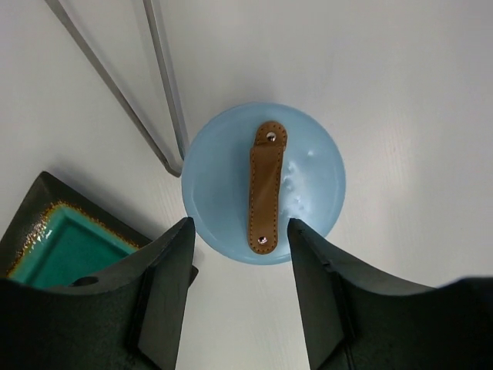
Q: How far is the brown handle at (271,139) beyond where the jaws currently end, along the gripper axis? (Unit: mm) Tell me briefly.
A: 57 millimeters or so.
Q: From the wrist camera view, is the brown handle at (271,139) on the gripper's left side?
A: no
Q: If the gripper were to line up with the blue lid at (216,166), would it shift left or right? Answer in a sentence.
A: I'm going with left.
